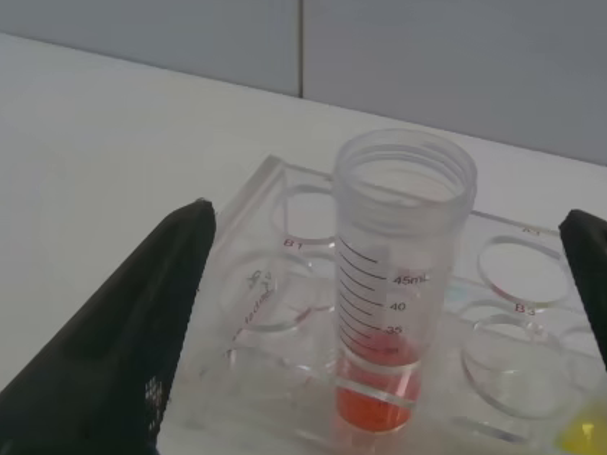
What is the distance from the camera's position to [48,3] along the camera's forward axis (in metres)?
0.42

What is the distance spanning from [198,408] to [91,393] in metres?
0.12

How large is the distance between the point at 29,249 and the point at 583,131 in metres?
0.35

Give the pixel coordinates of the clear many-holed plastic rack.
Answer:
(322, 396)

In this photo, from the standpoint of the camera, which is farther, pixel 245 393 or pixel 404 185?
pixel 404 185

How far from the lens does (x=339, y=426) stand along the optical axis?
0.18 meters

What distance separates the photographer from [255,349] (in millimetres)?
205

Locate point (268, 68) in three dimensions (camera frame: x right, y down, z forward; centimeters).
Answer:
(-2.6, -12.6, 37.9)

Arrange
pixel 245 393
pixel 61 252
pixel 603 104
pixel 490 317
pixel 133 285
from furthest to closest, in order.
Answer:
pixel 603 104, pixel 61 252, pixel 490 317, pixel 245 393, pixel 133 285

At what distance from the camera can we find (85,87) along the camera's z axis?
1.284 feet

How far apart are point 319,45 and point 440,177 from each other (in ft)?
0.45

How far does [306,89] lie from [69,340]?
1.069ft

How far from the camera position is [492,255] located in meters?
0.25

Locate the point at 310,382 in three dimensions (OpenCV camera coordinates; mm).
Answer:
(3, 63, 190)

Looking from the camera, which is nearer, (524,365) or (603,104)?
(524,365)

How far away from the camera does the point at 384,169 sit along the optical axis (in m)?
0.31

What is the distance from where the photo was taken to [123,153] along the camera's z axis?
1.054ft

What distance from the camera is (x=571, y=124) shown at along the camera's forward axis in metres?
0.31
